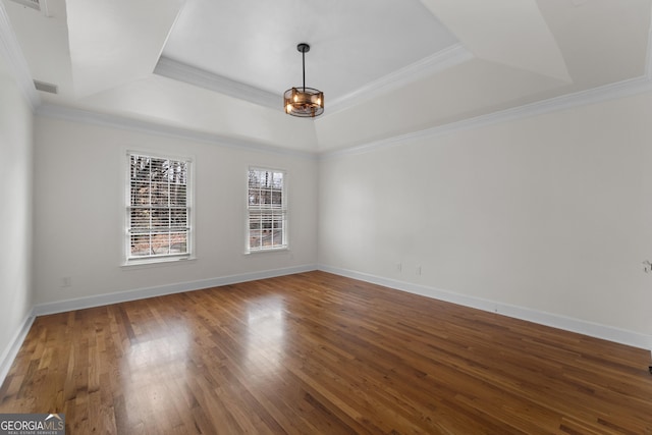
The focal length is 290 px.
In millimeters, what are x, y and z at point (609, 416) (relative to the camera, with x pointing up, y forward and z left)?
(-1340, 1960, -1913)

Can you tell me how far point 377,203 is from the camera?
220 inches

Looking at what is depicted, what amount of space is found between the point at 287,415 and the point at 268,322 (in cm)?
171

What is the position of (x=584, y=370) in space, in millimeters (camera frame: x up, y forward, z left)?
(-1338, 2545, -2261)

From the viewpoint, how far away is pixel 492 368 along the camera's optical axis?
2.55 m

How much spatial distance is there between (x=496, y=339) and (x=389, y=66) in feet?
11.4

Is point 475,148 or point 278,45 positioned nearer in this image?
point 278,45

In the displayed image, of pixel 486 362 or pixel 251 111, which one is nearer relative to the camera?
pixel 486 362

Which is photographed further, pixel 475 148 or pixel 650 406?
pixel 475 148

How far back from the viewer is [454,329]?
11.2 ft

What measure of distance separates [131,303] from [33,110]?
9.19 feet

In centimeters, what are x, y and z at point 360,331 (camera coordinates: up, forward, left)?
(-130, 332, -39)

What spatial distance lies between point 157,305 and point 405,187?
4.35 metres

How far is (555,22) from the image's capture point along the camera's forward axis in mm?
2338

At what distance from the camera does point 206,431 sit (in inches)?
69.5

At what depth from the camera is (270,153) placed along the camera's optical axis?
6035 millimetres

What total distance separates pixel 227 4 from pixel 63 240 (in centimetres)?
369

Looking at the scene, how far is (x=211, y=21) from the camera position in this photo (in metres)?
2.88

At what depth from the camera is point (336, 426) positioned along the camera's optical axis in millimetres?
1824

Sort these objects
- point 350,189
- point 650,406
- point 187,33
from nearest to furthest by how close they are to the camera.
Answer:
point 650,406 → point 187,33 → point 350,189

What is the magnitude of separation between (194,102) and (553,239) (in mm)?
5142

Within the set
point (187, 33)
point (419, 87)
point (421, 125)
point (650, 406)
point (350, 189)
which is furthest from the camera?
point (350, 189)

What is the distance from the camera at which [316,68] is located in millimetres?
3805
